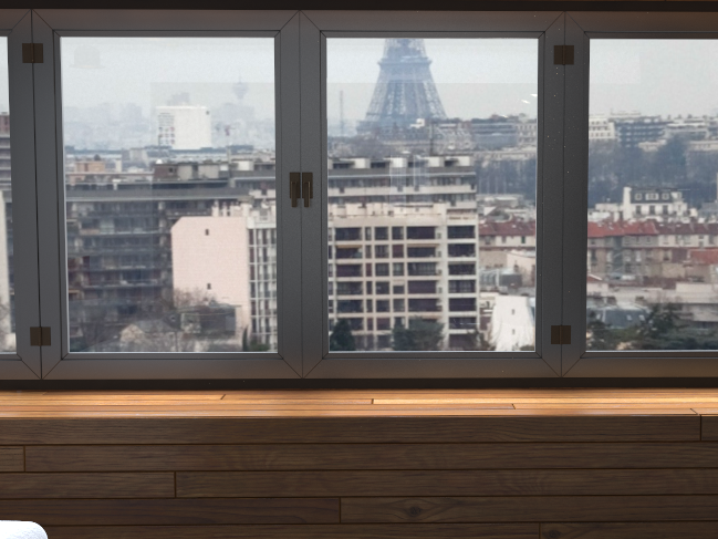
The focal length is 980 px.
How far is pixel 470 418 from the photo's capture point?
318cm

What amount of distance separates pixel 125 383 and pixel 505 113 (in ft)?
5.64

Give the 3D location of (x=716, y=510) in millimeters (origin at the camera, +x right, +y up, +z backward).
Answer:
(1178, -796, -3176)

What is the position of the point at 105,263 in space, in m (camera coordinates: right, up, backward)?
(-0.93, 0.02, -3.67)

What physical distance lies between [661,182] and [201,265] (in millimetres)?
1723

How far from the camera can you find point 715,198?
357 cm

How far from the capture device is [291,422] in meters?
3.21

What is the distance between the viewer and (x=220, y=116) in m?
3.61

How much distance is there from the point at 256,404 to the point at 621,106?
1.70 metres

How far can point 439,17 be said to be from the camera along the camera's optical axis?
11.6ft

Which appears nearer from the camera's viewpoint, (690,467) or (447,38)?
(690,467)

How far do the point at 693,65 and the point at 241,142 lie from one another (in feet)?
5.51

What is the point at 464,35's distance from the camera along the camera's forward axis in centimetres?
355

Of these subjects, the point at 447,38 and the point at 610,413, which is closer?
the point at 610,413

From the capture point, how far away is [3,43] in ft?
11.9

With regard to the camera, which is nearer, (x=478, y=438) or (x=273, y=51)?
(x=478, y=438)

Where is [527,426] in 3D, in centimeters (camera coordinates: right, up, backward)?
(55, -51, -318)

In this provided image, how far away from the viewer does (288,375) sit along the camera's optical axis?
12.0 feet

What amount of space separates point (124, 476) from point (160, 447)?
0.15 meters

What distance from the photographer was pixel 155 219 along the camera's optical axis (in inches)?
144

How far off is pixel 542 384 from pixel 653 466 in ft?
1.90
